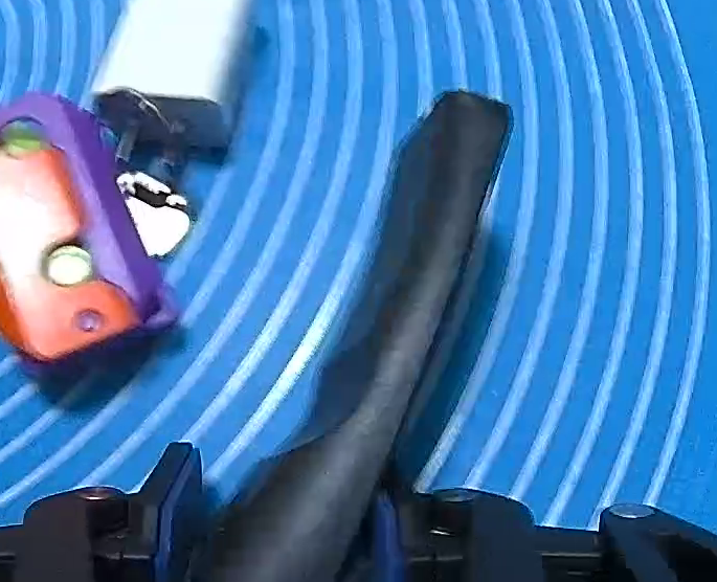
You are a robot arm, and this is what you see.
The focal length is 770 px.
Is an orange-and-purple case in the frame?
Answer:
yes
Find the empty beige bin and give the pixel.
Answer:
not found
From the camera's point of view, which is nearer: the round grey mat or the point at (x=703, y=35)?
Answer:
not in this picture
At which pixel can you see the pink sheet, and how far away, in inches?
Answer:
pink sheet not found
Where in the image can you see a black handle?
Answer:
(x=397, y=281)
Which one is deeper in the image, the white charger or the point at (x=702, y=535)?
Answer:
the white charger
